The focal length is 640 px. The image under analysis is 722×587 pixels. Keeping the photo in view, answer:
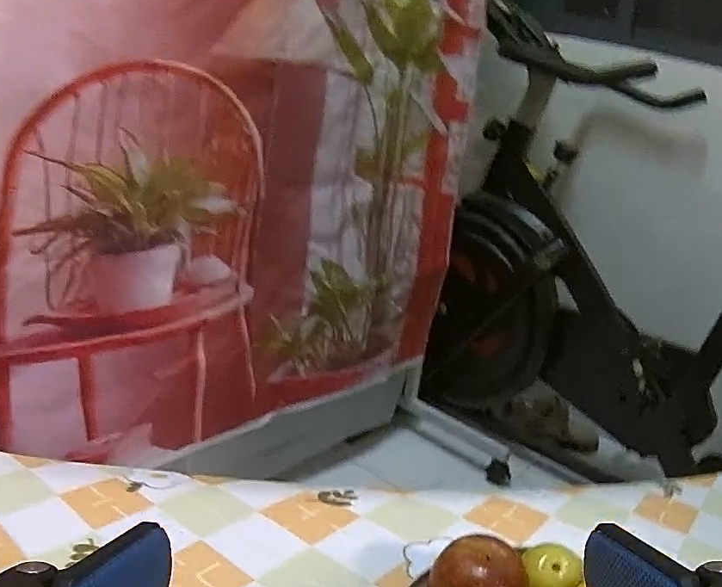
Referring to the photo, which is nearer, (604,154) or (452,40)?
(452,40)

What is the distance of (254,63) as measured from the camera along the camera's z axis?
880 millimetres

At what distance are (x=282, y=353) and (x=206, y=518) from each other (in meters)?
0.67

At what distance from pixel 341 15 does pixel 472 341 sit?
2.630 ft

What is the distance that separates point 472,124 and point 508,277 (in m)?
0.35

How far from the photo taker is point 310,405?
3.990 ft

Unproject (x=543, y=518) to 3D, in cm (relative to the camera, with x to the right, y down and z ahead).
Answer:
(15.2, 18.4, 49.6)

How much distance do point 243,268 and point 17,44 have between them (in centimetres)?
49.3

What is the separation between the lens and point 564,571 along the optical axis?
371mm

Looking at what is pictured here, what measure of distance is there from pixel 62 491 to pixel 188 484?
0.10 meters

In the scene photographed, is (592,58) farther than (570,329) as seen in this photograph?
Yes

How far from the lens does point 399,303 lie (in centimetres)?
131.2

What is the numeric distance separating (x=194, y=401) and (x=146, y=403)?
3.68 inches

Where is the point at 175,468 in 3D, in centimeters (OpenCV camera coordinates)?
(-30.9, 28.3, 100.3)

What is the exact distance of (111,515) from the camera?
0.44 m

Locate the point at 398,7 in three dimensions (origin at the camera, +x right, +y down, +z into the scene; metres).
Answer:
(0.063, -0.505, 1.051)

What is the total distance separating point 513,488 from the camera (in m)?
1.37

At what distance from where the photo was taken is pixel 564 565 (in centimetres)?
37.5

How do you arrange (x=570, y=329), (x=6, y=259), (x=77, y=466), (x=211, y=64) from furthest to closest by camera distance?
(x=570, y=329) → (x=211, y=64) → (x=6, y=259) → (x=77, y=466)

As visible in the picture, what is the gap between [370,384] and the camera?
1.33m

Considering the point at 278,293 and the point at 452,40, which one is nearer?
the point at 278,293

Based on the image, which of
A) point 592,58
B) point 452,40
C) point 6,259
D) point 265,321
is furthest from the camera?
point 592,58

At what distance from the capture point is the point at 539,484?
138.2 cm
